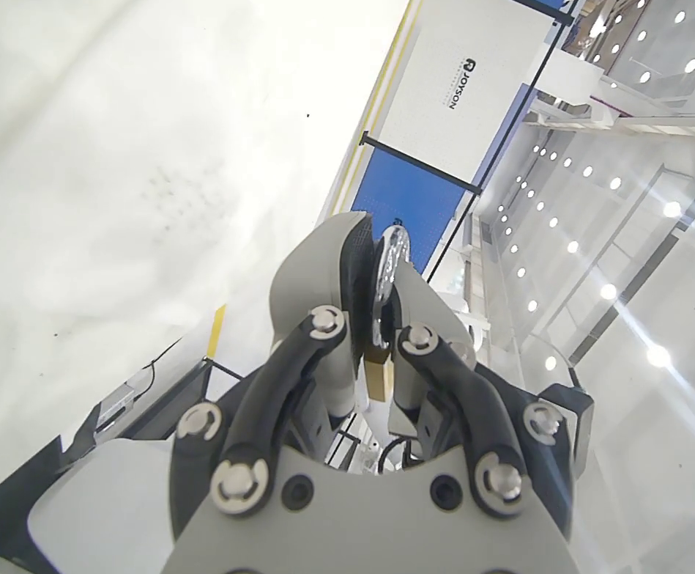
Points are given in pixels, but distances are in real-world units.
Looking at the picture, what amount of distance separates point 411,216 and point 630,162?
794.5cm

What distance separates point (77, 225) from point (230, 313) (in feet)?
7.787

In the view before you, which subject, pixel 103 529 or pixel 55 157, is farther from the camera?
pixel 103 529

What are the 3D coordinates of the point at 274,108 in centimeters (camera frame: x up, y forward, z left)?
(18.4, 35.1, 7.6)

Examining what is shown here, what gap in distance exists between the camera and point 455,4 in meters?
2.438

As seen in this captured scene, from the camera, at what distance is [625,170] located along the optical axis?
769.2cm

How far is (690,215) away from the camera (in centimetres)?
650.6

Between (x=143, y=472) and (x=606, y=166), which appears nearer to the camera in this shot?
(x=143, y=472)

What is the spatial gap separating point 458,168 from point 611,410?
7.045m

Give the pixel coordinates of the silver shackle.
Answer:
(387, 263)

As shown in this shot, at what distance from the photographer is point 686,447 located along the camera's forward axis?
225.78 inches

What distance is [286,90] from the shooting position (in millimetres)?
355

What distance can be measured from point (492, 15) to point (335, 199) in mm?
2053

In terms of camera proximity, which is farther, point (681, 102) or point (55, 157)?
point (681, 102)

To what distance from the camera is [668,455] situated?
5938 millimetres

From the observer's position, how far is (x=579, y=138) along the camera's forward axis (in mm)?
8995

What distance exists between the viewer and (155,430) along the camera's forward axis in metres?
2.148

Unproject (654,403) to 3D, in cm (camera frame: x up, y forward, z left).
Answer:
(-233.4, 635.7, -599.5)
